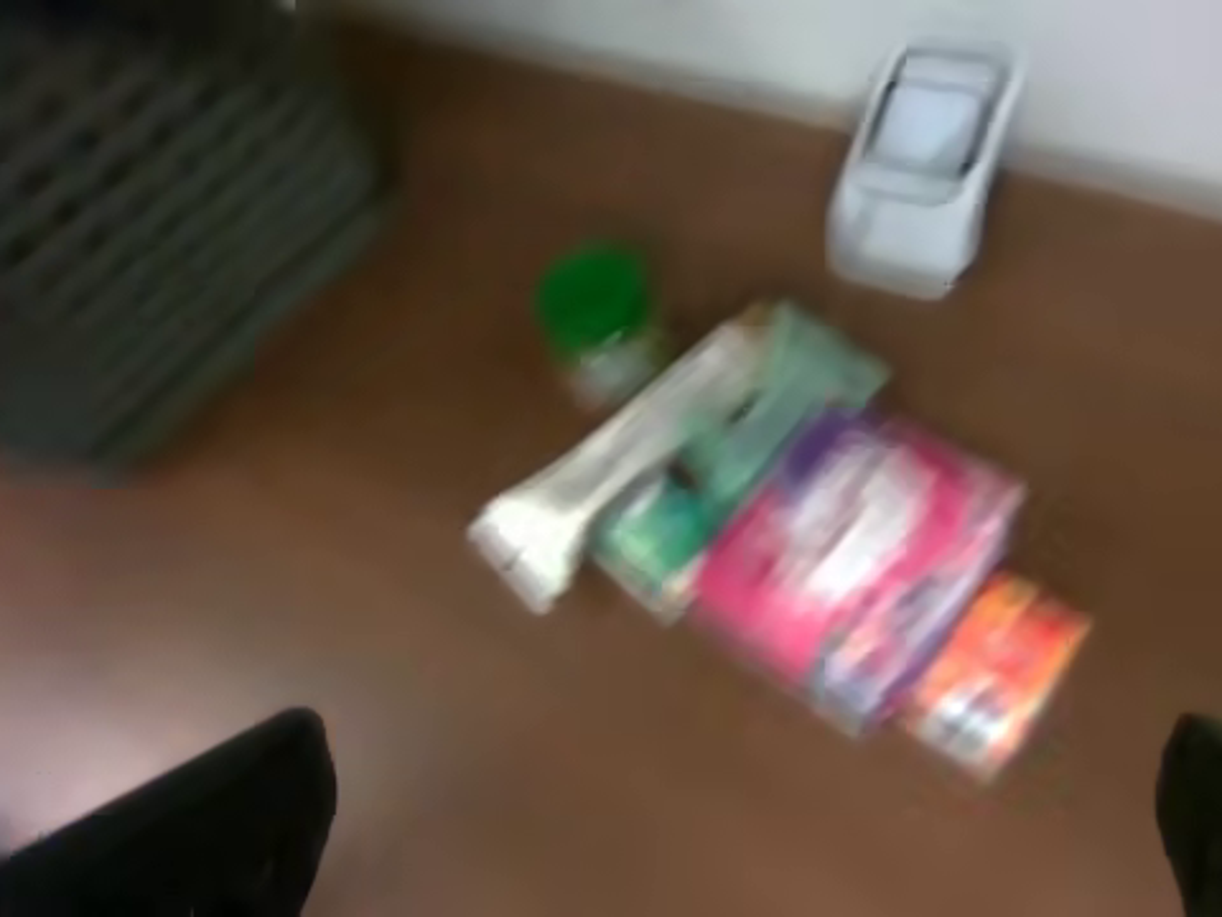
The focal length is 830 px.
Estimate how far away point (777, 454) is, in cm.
45.6
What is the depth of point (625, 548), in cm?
46.9
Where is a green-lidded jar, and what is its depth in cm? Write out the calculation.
Location: (594, 306)
Endpoints: (572, 253), (638, 385)
Size in the image = sqrt((638 - 572)**2 + (385 - 253)**2) = 148 px
Physical size ~ 9.3 cm
Distance from the camera = focal length * physical size / size in the image = 830 * 9.3 / 148 = 52.2 cm
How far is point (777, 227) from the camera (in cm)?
62.5
